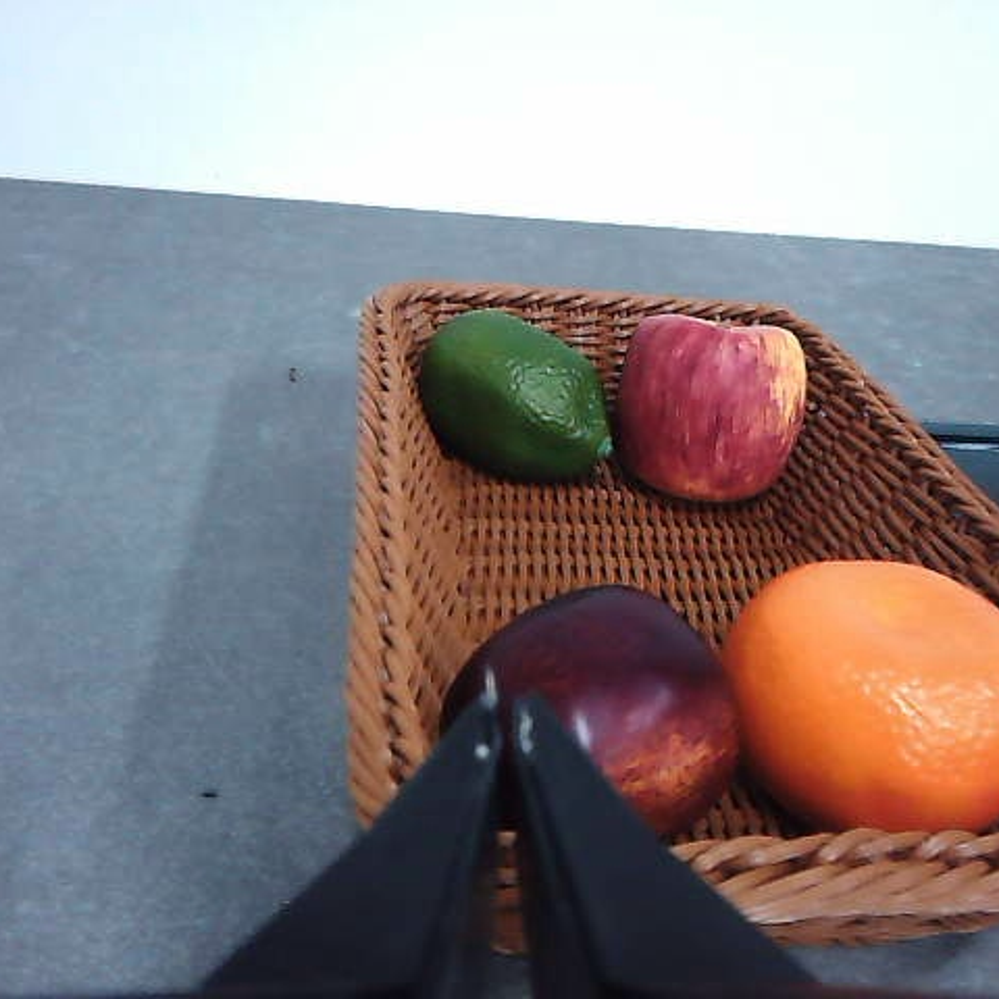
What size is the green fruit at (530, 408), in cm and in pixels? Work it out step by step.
Physical span ≈ 8.1 cm
Opposite edges: (424, 353), (608, 450)
Span in pixels = √((608 - 424)² + (450 - 353)²) = 208 px
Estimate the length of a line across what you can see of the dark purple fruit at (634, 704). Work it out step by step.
Physical span ≈ 6.1 cm
Opposite edges: (492, 635), (737, 754)
Span in pixels = √((737 - 492)² + (754 - 635)²) = 272 px
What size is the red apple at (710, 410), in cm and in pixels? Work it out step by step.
Physical span ≈ 6.7 cm
Opposite edges: (620, 399), (801, 422)
Span in pixels = √((801 - 620)² + (422 - 399)²) = 182 px
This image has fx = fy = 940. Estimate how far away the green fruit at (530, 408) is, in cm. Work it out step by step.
Depth = focal length × physical span / span in pixels = 940 × 8.1 / 208 = 36.6 cm
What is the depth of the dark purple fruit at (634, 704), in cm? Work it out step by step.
Depth = focal length × physical span / span in pixels = 940 × 6.1 / 272 = 21.1 cm
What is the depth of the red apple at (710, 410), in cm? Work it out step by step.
Depth = focal length × physical span / span in pixels = 940 × 6.7 / 182 = 34.6 cm
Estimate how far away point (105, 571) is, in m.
0.320
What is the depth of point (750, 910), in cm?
16.6
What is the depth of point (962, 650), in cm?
22.0
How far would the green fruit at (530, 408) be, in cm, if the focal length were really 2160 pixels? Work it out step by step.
Depth = focal length × physical span / span in pixels = 2160 × 8.1 / 208 = 84.1 cm
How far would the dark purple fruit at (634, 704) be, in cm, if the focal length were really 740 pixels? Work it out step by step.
Depth = focal length × physical span / span in pixels = 740 × 6.1 / 272 = 16.6 cm
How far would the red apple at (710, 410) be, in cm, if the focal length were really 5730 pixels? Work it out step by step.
Depth = focal length × physical span / span in pixels = 5730 × 6.7 / 182 = 210.9 cm
